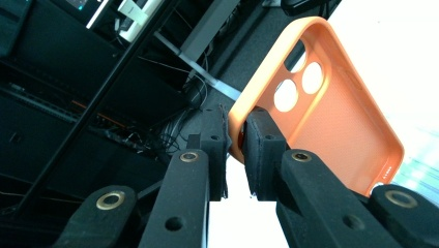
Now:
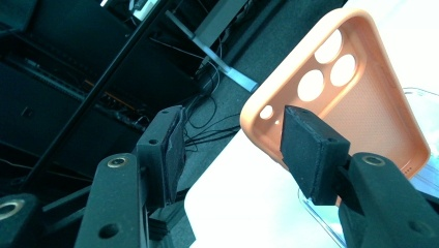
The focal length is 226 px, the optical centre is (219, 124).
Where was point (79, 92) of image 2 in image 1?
[66, 113]
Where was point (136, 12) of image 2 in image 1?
[122, 33]
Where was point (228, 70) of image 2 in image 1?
[215, 83]
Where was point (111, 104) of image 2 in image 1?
[100, 123]
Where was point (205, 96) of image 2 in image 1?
[194, 109]
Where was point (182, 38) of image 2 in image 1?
[168, 54]
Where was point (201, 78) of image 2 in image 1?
[189, 91]
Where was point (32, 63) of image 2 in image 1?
[17, 87]
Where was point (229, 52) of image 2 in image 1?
[214, 65]
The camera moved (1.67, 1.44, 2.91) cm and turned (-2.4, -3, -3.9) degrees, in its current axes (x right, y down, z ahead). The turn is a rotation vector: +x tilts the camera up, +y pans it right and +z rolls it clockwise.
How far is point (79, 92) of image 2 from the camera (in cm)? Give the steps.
Same point in image 1: (66, 113)
Lens distortion: small
Without the rotation = (66, 113) rotated by (2.4, 3, 3.9) degrees = (84, 94)
Parallax in x = 84 - 79 = 5 px, too small to triangulate
Estimated depth ~ 145.3 cm
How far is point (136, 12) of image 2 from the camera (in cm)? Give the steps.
Same point in image 1: (122, 33)
Lens distortion: small
Without the rotation = (122, 33) rotated by (2.4, 3, 3.9) degrees = (141, 18)
Parallax in y = 18 - 12 = 6 px, too small to triangulate
Estimated depth ~ 114.3 cm
